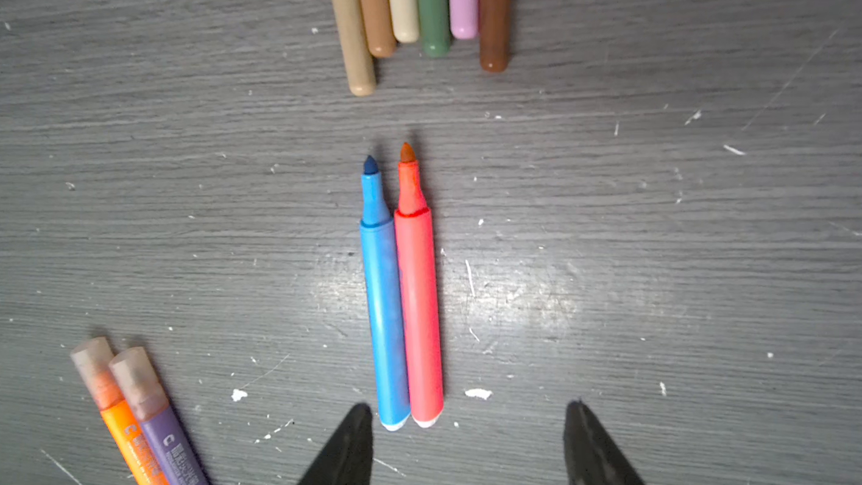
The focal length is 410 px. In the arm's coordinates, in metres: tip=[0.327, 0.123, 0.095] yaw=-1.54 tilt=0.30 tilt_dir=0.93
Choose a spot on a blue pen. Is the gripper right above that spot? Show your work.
Blue pen: at (378, 230)
Going straight down, the gripper lands at: (516, 260)
Error right in the picture ≈ -0.055 m
Error up in the picture ≈ 0.015 m
Picture right, in the arm's axes = (cos(yaw), sin(yaw)) = (cos(-1.54), sin(-1.54)) = (0.031, -1.000)
Picture up, in the arm's axes = (-sin(yaw), cos(yaw)) = (1.000, 0.031)
Move = error right × picture right + error up × picture up = -0.055 × (0.031, -1.000) + 0.015 × (1.000, 0.031) = (0.013, 0.055) m
Goal = tip + move = (0.327, 0.123) + (0.013, 0.055) = (0.340, 0.178) m
Length of the move = √(0.013² + 0.055²) = 0.057 m
Lined up (within 0.02 m)? 0.057 ≥ 0.02, so no
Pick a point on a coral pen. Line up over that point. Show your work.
Coral pen: at (414, 217)
Going straight down, the gripper lands at: (516, 260)
Error right in the picture ≈ -0.038 m
Error up in the picture ≈ 0.020 m
Picture right, in the arm's axes = (cos(yaw), sin(yaw)) = (cos(-1.54), sin(-1.54)) = (0.031, -1.000)
Picture up, in the arm's axes = (-sin(yaw), cos(yaw)) = (1.000, 0.031)
Move = error right × picture right + error up × picture up = -0.038 × (0.031, -1.000) + 0.020 × (1.000, 0.031) = (0.019, 0.039) m
Goal = tip + move = (0.327, 0.123) + (0.019, 0.039) = (0.346, 0.162) m
Length of the move = √(0.019² + 0.039²) = 0.043 m
Lined up before moving (within 0.02 m)? 0.043 ≥ 0.02, so no
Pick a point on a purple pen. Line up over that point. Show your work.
Purple pen: at (134, 372)
Going straight down, the gripper lands at: (516, 260)
Error right in the picture ≈ -0.203 m
Error up in the picture ≈ -0.076 m
Picture right, in the arm's axes = (cos(yaw), sin(yaw)) = (cos(-1.54), sin(-1.54)) = (0.031, -1.000)
Picture up, in the arm's axes = (-sin(yaw), cos(yaw)) = (1.000, 0.031)
Move = error right × picture right + error up × picture up = -0.203 × (0.031, -1.000) + (-0.076) × (1.000, 0.031) = (-0.082, 0.201) m
Goal = tip + move = (0.327, 0.123) + (-0.082, 0.201) = (0.245, 0.324) m
Length of the move = √((-0.082)² + 0.201²) = 0.217 m
Lined up before moving (within 0.02 m)? 0.217 ≥ 0.02, so no
